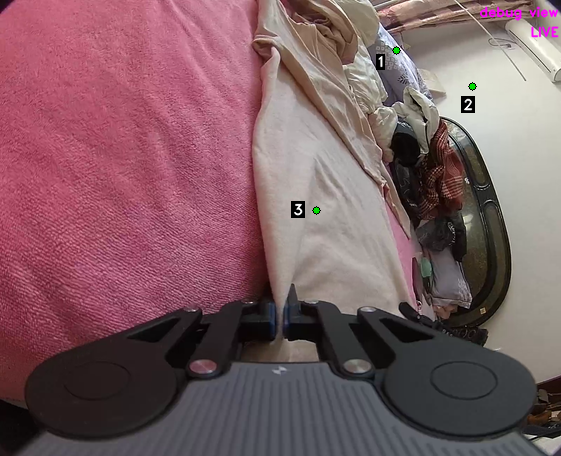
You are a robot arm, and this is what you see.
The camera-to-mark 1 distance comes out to 106.8 cm.
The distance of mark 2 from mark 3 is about 233.2 cm.
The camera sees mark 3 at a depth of 22.3 cm.
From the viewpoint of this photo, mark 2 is 150.4 cm away.
